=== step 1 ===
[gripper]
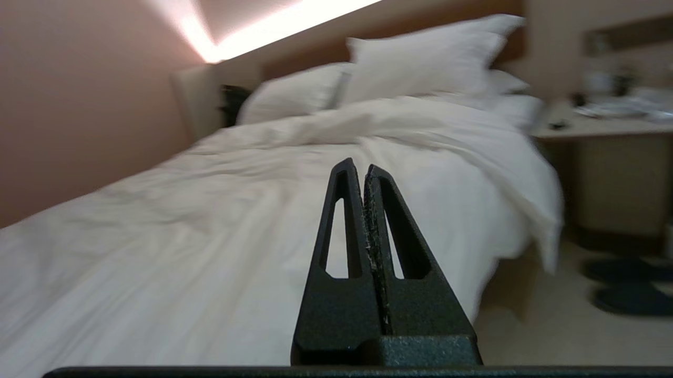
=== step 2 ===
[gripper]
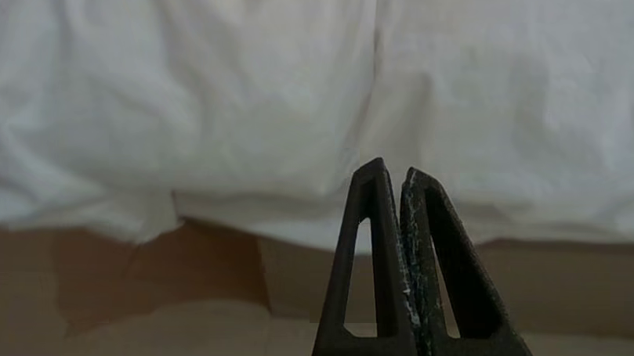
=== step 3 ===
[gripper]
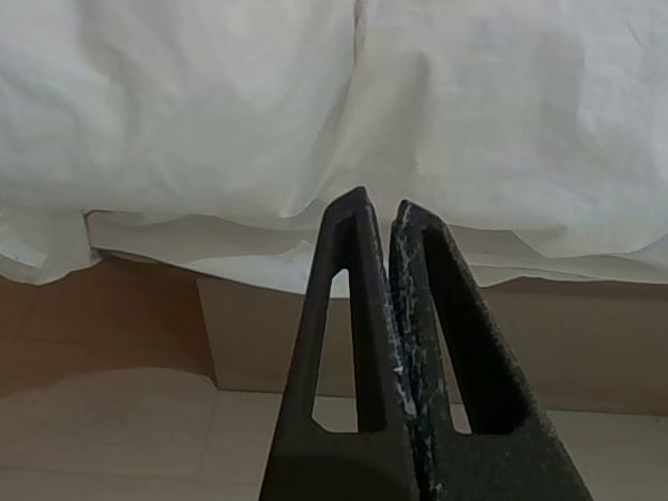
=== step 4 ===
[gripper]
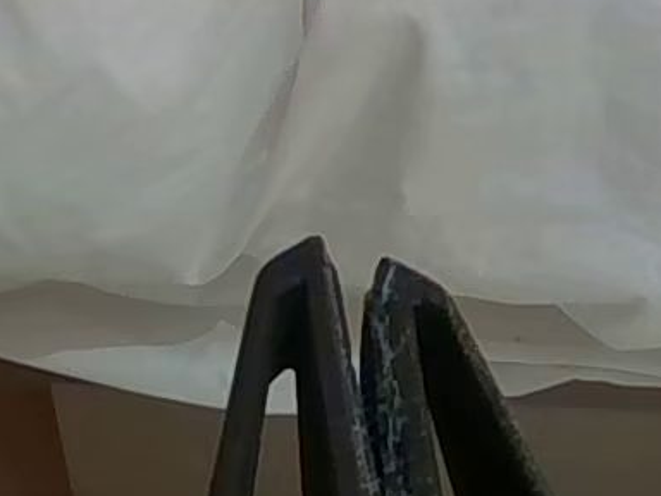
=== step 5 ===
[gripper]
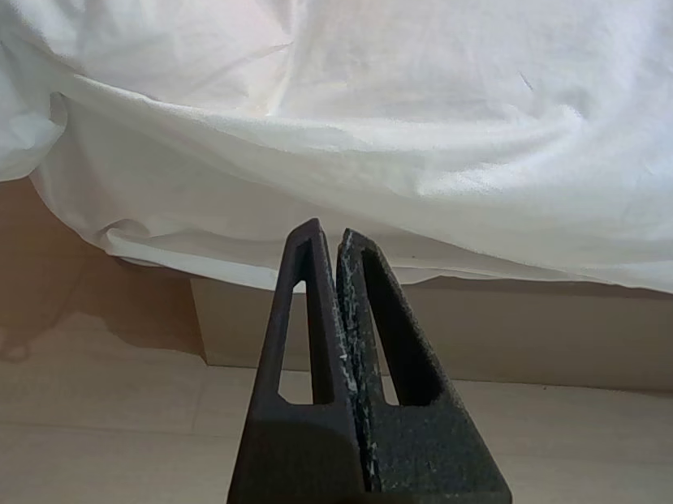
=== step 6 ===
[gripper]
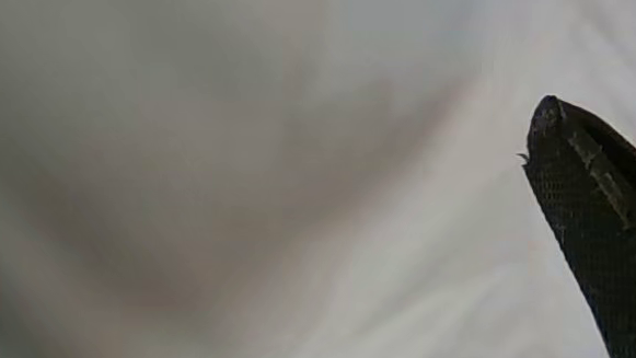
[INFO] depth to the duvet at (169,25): 31cm
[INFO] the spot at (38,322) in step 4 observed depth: 62cm
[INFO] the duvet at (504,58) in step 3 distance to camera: 45cm
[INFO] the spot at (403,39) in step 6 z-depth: 39cm
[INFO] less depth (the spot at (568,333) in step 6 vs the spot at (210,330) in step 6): The spot at (210,330) in step 6
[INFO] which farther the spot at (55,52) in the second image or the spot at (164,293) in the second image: The spot at (164,293) in the second image
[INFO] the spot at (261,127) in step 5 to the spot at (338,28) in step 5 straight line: 11cm
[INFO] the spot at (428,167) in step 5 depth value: 47cm
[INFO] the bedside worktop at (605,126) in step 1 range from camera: 103cm
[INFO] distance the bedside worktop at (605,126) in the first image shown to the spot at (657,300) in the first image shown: 57cm
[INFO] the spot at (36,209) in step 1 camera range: 195cm
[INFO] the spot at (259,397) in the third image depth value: 91cm
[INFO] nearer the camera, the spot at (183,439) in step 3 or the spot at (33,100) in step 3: The spot at (33,100) in step 3
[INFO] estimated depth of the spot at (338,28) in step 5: 47cm
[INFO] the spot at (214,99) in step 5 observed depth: 45cm
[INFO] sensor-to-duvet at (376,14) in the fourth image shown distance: 47cm
